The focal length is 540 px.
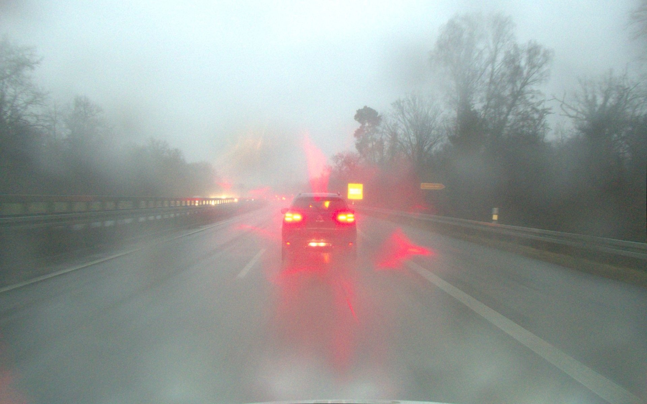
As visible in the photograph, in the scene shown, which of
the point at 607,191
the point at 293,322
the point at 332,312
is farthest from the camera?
the point at 607,191

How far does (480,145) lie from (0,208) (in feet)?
136

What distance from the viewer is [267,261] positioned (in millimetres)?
11801

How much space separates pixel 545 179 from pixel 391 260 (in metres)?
18.4

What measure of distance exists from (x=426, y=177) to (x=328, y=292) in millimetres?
24039

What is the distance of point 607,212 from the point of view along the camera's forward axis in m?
18.9

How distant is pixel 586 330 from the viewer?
6.63 meters

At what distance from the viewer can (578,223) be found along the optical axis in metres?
20.7

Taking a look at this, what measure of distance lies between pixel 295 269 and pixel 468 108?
1572 inches

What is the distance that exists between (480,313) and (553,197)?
20.5m

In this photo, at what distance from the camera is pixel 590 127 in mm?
60961

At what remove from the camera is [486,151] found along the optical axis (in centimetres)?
5613

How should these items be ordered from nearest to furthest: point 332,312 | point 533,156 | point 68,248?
point 332,312
point 68,248
point 533,156

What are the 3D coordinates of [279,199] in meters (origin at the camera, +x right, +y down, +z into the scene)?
(-1.07, 0.02, 11.68)

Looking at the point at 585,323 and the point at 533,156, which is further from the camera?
the point at 533,156

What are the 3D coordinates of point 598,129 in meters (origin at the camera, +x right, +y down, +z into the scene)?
(30.05, -7.40, 60.60)

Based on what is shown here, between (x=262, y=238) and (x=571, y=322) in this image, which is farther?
(x=262, y=238)

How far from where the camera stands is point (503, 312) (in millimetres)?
7527

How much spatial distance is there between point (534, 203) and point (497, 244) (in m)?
8.72

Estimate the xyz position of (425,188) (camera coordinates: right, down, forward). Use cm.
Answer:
(617, -61, 3467)

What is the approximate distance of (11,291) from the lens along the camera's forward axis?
8807 millimetres

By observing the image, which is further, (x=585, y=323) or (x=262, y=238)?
(x=262, y=238)

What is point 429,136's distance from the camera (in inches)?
1363
